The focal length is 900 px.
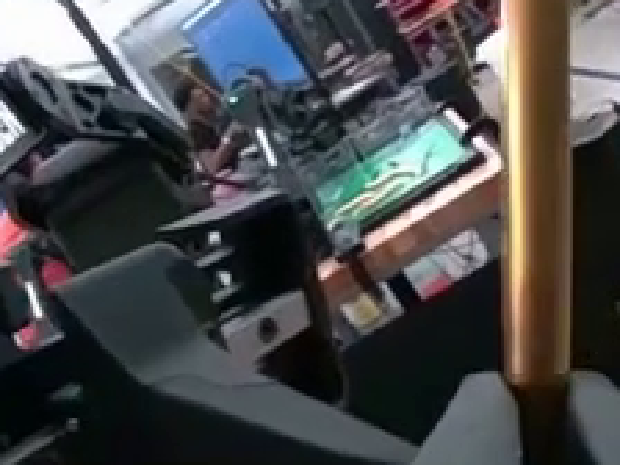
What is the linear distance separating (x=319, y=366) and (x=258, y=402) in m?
0.086

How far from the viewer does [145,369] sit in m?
0.145

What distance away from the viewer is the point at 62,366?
169mm

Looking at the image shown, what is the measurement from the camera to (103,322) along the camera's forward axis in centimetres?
15.0

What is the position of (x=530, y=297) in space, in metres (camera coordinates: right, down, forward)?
(0.025, 0.007, 0.098)

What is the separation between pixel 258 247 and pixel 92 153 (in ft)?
0.914

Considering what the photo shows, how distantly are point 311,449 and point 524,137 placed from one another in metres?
0.052

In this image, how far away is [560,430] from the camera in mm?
82

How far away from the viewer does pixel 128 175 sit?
48.0 centimetres

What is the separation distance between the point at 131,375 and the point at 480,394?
6.9cm

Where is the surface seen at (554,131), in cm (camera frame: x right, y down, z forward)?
(2.7, -1.1, 9.7)

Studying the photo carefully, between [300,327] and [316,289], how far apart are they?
11 millimetres

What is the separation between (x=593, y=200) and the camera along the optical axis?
262.4 cm

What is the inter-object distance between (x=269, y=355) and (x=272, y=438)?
0.083 meters

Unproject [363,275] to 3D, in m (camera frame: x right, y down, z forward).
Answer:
(0.124, 0.094, 1.969)

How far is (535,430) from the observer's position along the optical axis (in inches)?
3.23

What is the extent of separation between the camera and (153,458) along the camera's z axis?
0.482ft

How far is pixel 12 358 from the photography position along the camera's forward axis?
0.538ft
